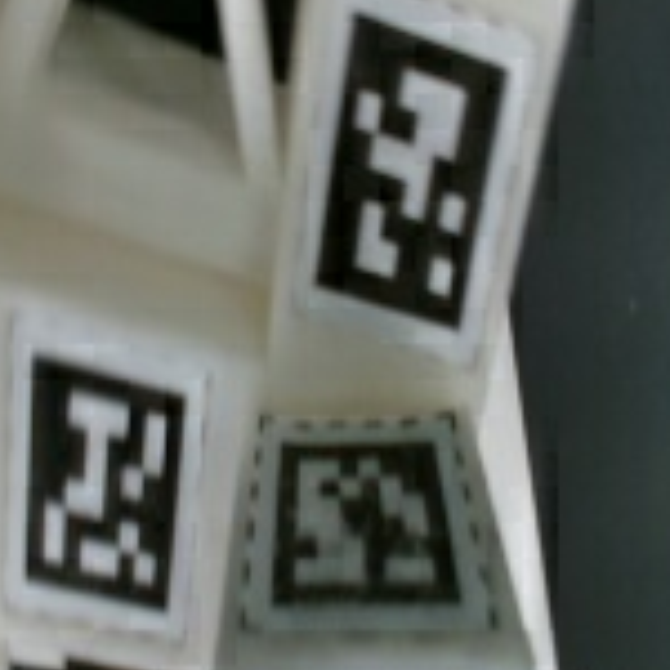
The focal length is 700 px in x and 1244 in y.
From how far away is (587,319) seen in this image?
0.209 m

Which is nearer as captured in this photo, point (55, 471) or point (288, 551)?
point (288, 551)

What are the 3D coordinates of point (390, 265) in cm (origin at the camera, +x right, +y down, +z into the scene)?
(0.8, -0.5, 9.8)

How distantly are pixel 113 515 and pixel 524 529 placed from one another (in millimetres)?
127

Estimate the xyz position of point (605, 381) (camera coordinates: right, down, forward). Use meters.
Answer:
(0.081, 0.008, 0.215)

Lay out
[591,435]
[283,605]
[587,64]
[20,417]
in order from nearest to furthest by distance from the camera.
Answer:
[283,605] < [20,417] < [587,64] < [591,435]

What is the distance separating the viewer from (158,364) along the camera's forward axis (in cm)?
9.9

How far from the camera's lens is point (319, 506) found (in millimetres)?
80

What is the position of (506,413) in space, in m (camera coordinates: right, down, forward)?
(0.045, 0.012, 0.187)

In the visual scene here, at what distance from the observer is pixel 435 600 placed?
0.234ft

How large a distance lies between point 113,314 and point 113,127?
16mm

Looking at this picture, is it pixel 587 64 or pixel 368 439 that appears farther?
pixel 587 64

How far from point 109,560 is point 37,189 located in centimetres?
3.2

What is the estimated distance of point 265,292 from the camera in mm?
105

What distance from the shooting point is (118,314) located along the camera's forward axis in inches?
3.83

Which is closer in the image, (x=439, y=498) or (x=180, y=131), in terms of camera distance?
(x=439, y=498)

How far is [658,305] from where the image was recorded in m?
0.210

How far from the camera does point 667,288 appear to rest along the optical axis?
0.687 feet

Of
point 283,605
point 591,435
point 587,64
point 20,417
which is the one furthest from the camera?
point 591,435

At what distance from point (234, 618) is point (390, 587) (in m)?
0.016

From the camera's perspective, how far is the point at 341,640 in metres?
0.068

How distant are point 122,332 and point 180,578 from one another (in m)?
0.024
